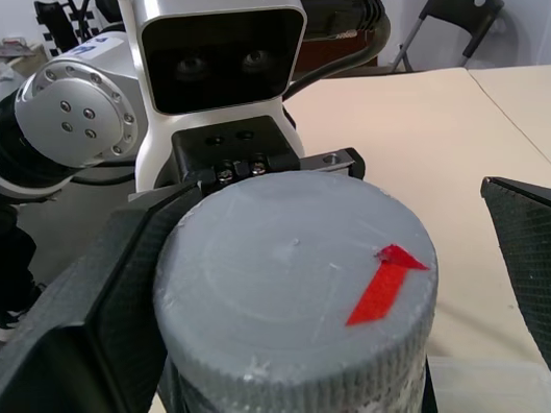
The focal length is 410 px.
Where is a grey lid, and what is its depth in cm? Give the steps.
Pixel: (268, 267)
Opposite edges: (154, 292), (435, 292)
Span in pixels = 435 - 154 = 281 px
Physical span ~ 4.5 cm
Distance = focal length * physical span / span in pixels = 410 * 4.5 / 281 = 6.6 cm
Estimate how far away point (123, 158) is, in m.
0.233
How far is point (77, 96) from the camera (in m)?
0.204
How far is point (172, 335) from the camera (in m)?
0.062
